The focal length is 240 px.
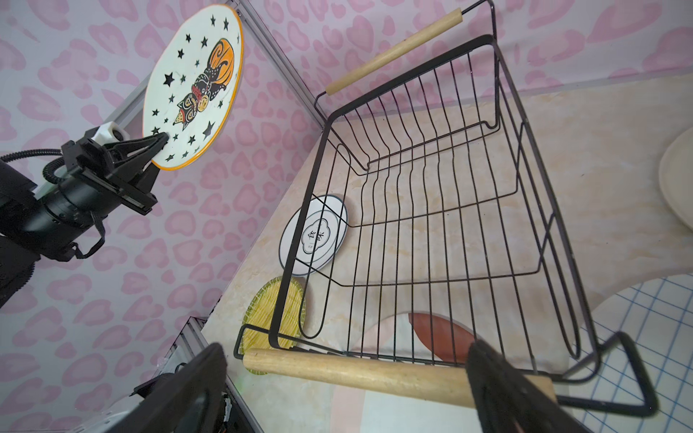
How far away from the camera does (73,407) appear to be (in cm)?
55.4

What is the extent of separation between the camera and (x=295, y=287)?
521 mm

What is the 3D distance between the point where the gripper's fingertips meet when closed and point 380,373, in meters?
0.09

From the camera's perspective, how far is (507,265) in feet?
1.10

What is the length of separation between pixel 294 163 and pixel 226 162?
9.16 inches

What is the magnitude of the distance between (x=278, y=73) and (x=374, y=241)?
2.031 ft

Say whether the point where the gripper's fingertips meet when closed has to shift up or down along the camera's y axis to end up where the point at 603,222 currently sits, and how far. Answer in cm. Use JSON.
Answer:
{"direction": "up", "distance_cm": 4.6}

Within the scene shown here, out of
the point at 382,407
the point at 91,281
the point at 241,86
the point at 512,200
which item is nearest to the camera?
the point at 382,407

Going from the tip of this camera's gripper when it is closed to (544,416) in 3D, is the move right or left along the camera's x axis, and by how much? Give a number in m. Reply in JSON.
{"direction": "right", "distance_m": 0.048}

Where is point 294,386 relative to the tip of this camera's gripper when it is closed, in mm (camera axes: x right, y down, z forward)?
(-85, 224, 327)

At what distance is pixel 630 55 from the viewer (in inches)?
14.80

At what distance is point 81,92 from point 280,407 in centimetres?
69.1

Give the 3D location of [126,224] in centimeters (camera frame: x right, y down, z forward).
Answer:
(-51.5, 1.5, 57.1)

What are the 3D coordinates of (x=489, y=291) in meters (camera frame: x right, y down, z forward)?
(0.199, 0.095, 0.333)

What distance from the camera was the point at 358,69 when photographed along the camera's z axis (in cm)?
44.1

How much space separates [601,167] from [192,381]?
0.49m

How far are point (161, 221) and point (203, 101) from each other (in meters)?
0.42

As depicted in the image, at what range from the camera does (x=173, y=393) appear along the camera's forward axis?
70 mm

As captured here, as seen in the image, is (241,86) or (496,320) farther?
(241,86)

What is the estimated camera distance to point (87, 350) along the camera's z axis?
557mm

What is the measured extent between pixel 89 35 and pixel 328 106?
0.58 meters

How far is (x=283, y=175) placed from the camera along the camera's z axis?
2.777ft

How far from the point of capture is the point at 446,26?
368mm

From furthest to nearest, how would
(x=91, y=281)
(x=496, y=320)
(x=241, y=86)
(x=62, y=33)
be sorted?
(x=241, y=86) > (x=91, y=281) > (x=62, y=33) > (x=496, y=320)

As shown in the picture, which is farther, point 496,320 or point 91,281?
point 91,281

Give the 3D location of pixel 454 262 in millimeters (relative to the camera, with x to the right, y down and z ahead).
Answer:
(171, 65, 378)

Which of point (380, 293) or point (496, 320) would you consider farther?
point (380, 293)
